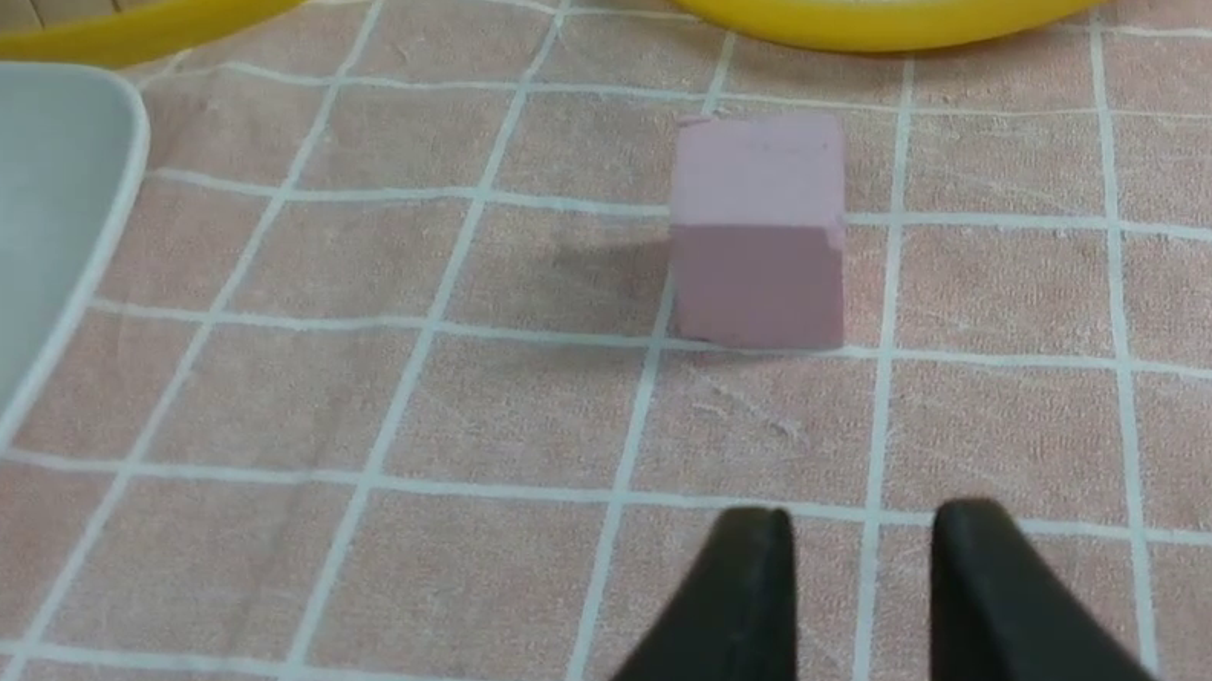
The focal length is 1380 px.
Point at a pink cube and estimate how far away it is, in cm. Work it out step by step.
Location: (762, 167)
Edge pixels: (758, 120), (758, 348)
Span in pixels = 348 - 120 = 228 px
True span ≈ 4.7 cm
Depth = focal length · true span / span in pixels = 1380 · 4.7 / 228 = 28.4 cm
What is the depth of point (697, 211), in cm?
26.8
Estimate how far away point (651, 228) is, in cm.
31.7
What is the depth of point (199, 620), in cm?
24.7
